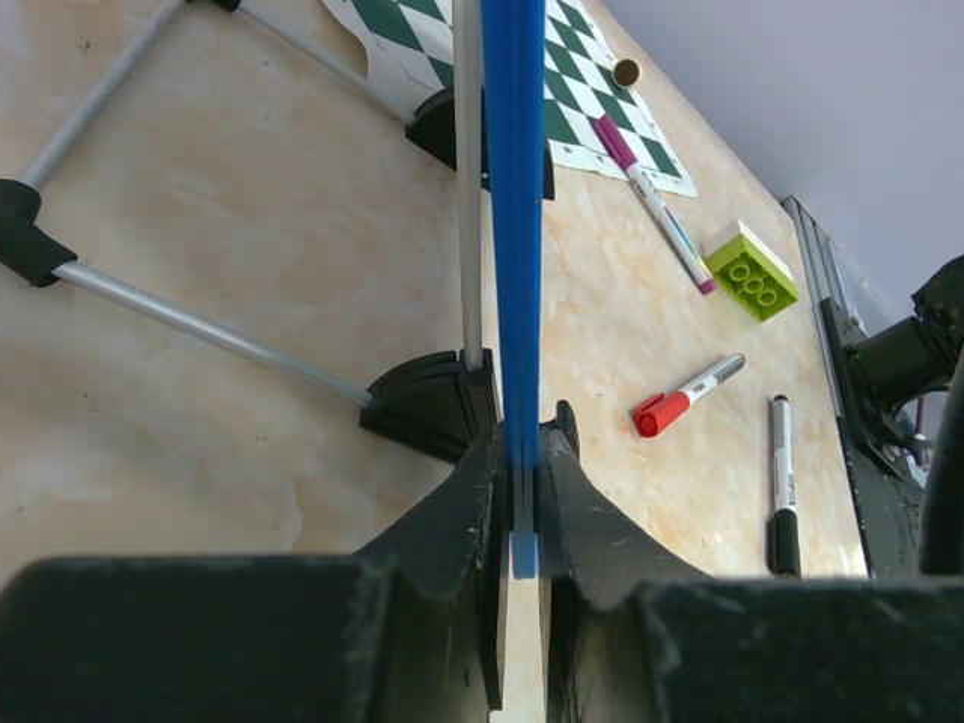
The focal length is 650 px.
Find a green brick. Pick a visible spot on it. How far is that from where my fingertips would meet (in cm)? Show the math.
Where the fingertips would meet: pixel (520, 446), depth ≈ 14.9 cm
Green brick: pixel (750, 271), depth ≈ 45.5 cm
Ahead = object depth - fingertip depth = 45.5 - 14.9 = 30.6 cm
Right of the fingertips ≈ 16.2 cm
Down from the fingertips ≈ -8.2 cm
Total distance = √(ahead² + right² + down²) = √(30.6² + 16.2² + (-8.2)²) = 35.6 cm
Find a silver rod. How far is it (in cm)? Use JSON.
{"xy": [71, 271], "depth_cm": 15.4}
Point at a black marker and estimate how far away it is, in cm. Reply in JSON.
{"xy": [782, 526], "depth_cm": 32.4}
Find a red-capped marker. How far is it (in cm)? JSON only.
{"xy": [661, 407], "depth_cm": 29.8}
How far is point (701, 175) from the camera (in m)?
0.569
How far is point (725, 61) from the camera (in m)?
0.704
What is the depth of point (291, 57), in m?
0.257
